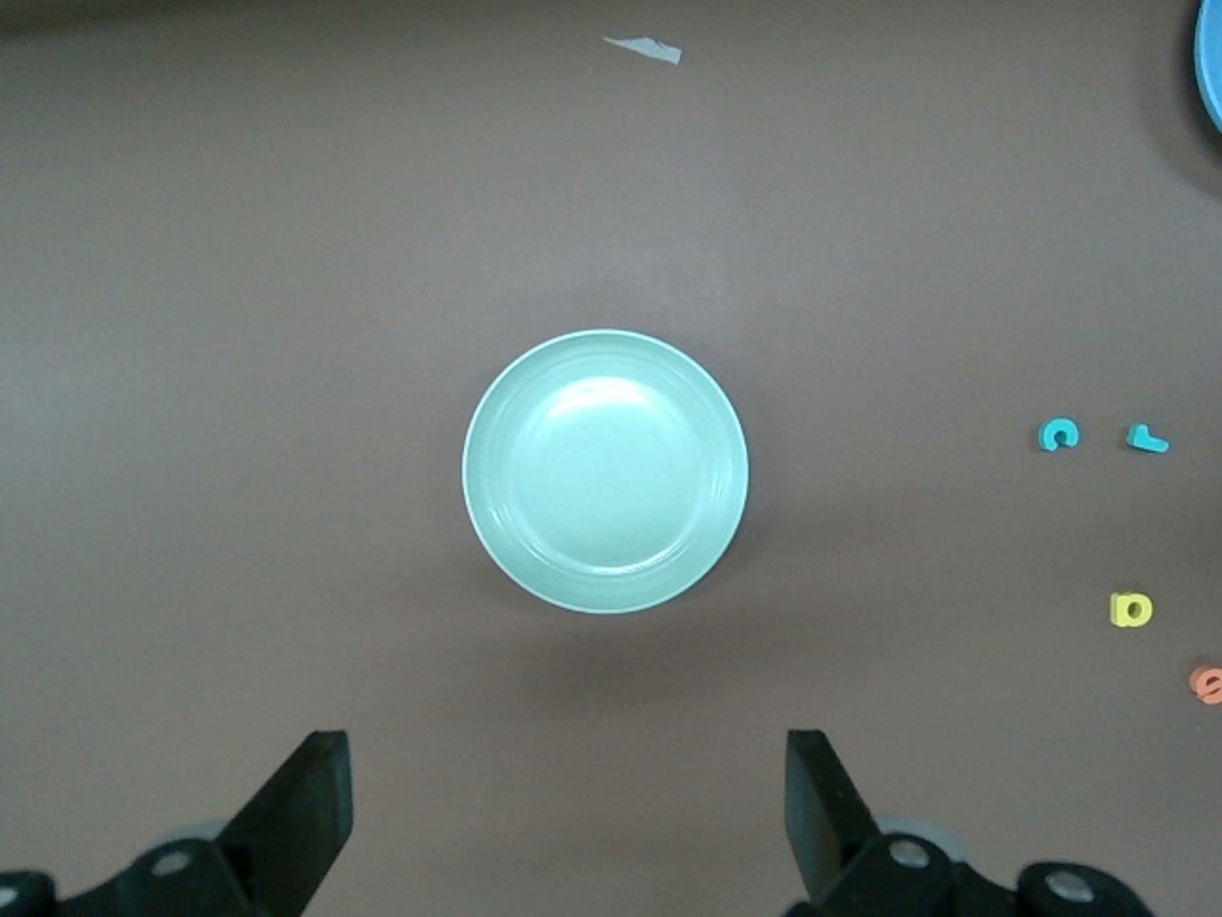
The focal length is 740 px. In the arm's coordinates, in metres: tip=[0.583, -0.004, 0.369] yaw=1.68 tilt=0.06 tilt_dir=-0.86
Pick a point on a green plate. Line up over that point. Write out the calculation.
Green plate: at (604, 457)
Where the gripper would land: (627, 491)
Error right in the image ≈ -0.015 m
Error up in the image ≈ 0.025 m
Image right, in the arm's axes = (cos(yaw), sin(yaw)) = (cos(1.68), sin(1.68)) = (-0.109, 0.994)
Image up, in the arm's axes = (-sin(yaw), cos(yaw)) = (-0.994, -0.109)
Move = error right × image right + error up × image up = -0.015 × (-0.109, 0.994) + 0.025 × (-0.994, -0.109) = (-0.023, -0.018) m
Goal = tip + move = (0.583, -0.004) + (-0.023, -0.018) = (0.560, -0.022) m
Length of the move = √((-0.023)² + (-0.018)²) = 0.029 m
Lined up before the move (within 0.02 m)? 0.029 ≥ 0.02, so no
